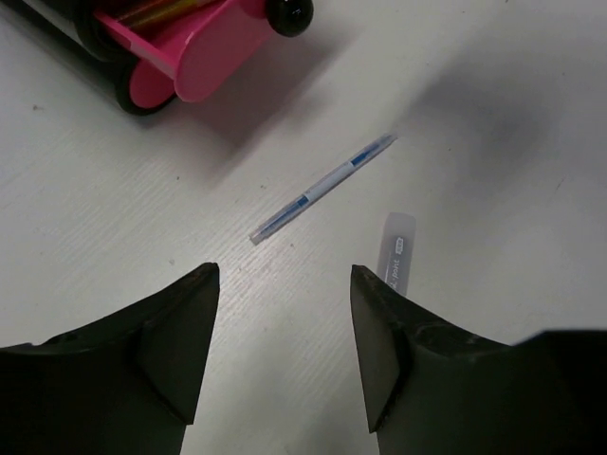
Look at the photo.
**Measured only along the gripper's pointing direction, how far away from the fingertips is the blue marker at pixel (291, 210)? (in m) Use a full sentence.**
Looking down the gripper's axis, the fingertips are behind the blue marker at pixel (291, 210) by 0.111 m.

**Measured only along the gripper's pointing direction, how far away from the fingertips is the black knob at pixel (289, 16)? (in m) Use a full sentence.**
Looking down the gripper's axis, the fingertips are behind the black knob at pixel (289, 16) by 0.167 m.

